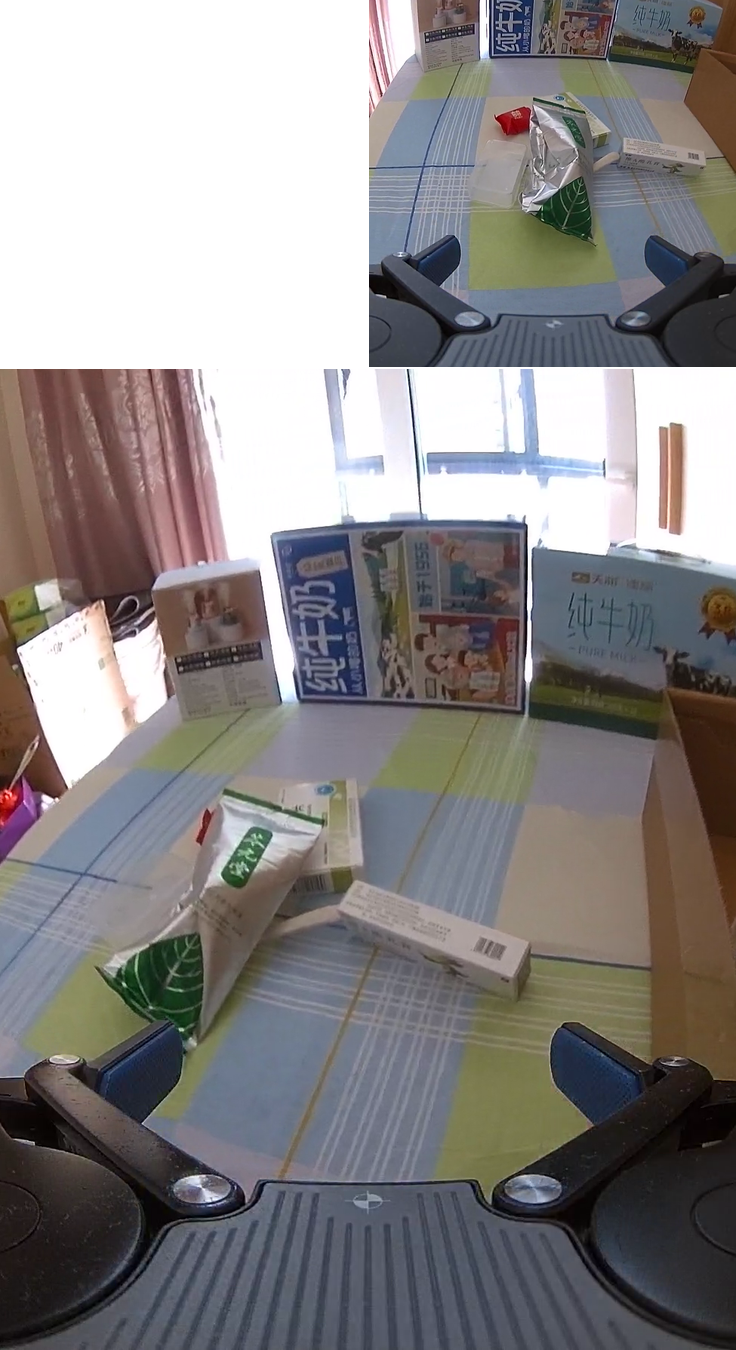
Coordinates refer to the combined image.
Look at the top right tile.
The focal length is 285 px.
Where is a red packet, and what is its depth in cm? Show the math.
Pixel: (513, 119)
Edge pixels: (511, 110), (519, 134)
Apparent size = sqrt((519 - 511)^2 + (134 - 110)^2) = 25 px
Real size: about 3.8 cm
Depth = focal length * real size / apparent size = 285 * 3.8 / 25 = 43.3 cm
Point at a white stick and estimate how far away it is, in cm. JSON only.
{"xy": [606, 161], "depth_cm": 36.7}
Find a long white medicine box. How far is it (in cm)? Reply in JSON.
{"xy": [663, 157], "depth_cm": 35.8}
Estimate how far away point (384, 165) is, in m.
0.35
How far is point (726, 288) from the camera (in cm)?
7.9
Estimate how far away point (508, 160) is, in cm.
37.7
